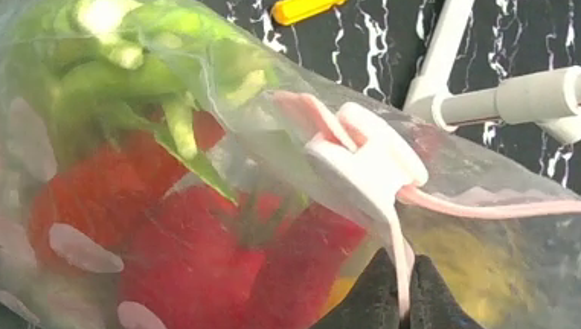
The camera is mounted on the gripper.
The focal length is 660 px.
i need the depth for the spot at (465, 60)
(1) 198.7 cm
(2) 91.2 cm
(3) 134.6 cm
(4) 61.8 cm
(4) 61.8 cm
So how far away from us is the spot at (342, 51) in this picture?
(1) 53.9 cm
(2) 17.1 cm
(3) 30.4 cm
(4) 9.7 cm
(1) 53.9 cm
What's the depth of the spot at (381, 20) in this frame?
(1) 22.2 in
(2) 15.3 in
(1) 22.2 in
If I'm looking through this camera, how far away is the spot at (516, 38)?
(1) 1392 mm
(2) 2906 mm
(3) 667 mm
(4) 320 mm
(3) 667 mm
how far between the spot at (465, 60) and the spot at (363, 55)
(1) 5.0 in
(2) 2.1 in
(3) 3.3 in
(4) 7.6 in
(1) 5.0 in
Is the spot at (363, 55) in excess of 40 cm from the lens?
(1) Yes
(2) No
(1) Yes
